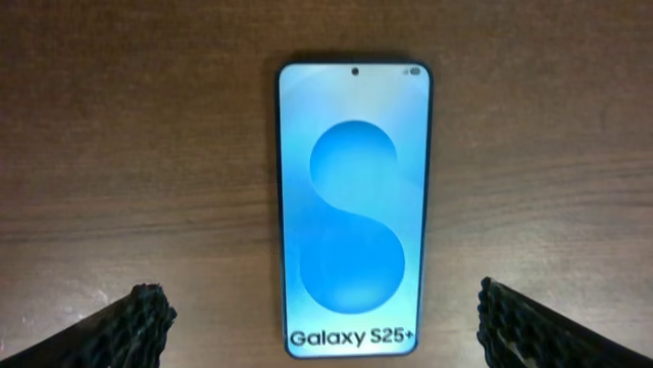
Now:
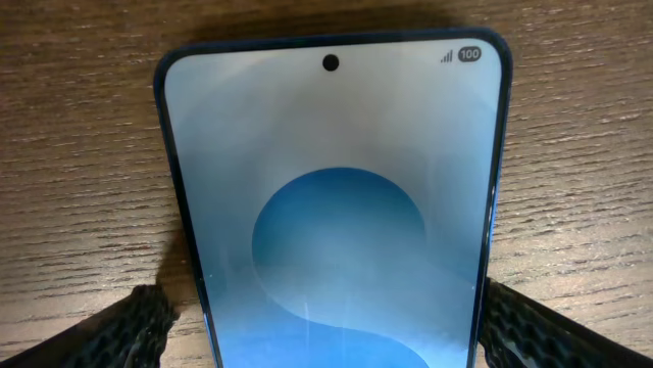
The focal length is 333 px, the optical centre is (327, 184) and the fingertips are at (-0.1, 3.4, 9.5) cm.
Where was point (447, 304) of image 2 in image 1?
[410, 200]
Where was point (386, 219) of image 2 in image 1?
[379, 149]
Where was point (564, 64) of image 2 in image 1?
[460, 83]
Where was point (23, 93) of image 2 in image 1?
[205, 80]
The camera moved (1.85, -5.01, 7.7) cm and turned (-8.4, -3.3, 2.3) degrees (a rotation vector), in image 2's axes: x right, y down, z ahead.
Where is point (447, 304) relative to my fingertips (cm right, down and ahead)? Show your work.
In image 1: (410, 200)
Lens distortion: small
With the camera's turn undone = (410, 200) rotated by (8.4, 3.3, -2.3) degrees = (431, 147)
Parallax in y = 147 - 304 = -157 px
Pixels from centre = 147 - 184 = -37 px
Depth = (focal length · move down - pixels from centre · move ahead) / parallax = (333 · (-5.01) - (-37) · 7.7) / (-157) = (-1668.33 - (-284.9)) / (-157) = -1383.43 / (-157) = 8.8 cm
Right of the camera = (x - centre x) · depth / focal length = (447 - 327) · 8.8 / 333 = 3.2 cm
Down from the camera = (y - centre y) · depth / focal length = (304 - 184) · 8.8 / 333 = 3.2 cm
Offset = (right, down, depth) - fingertips = (3.2, 3.2, 8.8) - (-0.1, 3.4, 9.5) = (3.3, -0.2, -0.7) cm
Between the fingers? maybe
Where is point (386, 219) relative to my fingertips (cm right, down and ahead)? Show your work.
In image 1: (379, 149)
Lens distortion: small
With the camera's turn undone = (379, 149) rotated by (8.4, 3.3, -2.3) degrees = (398, 95)
Parallax in y = 95 - 219 = -124 px
Pixels from centre = 95 - 184 = -89 px
Depth = (focal length · move down - pixels from centre · move ahead) / parallax = (333 · (-5.01) - (-89) · 7.7) / (-124) = (-1668.33 - (-685.3)) / (-124) = -983.03 / (-124) = 7.9 cm
Right of the camera = (x - centre x) · depth / focal length = (386 - 327) · 7.9 / 333 = 1.4 cm
Down from the camera = (y - centre y) · depth / focal length = (219 - 184) · 7.9 / 333 = 0.8 cm
Offset = (right, down, depth) - fingertips = (1.4, 0.8, 7.9) - (-0.1, 3.4, 9.5) = (1.5, -2.6, -1.6) cm
Between the fingers? no
